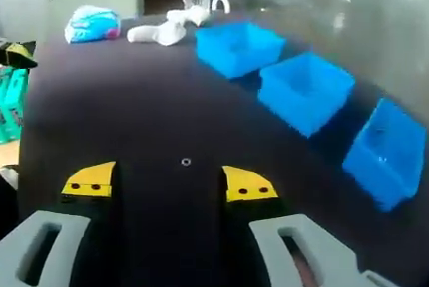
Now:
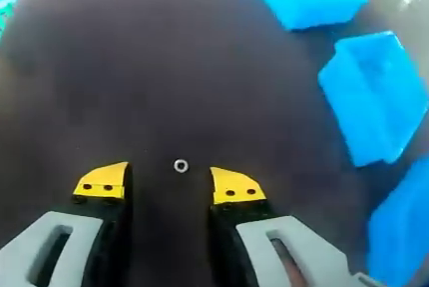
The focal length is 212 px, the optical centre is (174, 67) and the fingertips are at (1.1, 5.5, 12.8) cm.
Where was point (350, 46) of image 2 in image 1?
[273, 70]
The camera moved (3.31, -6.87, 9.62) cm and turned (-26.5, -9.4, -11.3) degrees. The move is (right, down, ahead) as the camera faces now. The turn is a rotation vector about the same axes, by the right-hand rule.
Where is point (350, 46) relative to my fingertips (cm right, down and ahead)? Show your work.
Same point in image 1: (273, 70)
Lens distortion: too large to triangulate
Depth by eye ≈ 14.6 cm
Right of the camera ≈ 16.5 cm
Down from the camera ≈ -2.0 cm
Offset = (right, down, depth) - fingertips = (16.5, -2.0, 14.6) - (1.1, 5.5, 12.8) = (15.4, -7.5, 1.8) cm
Between the fingers? no
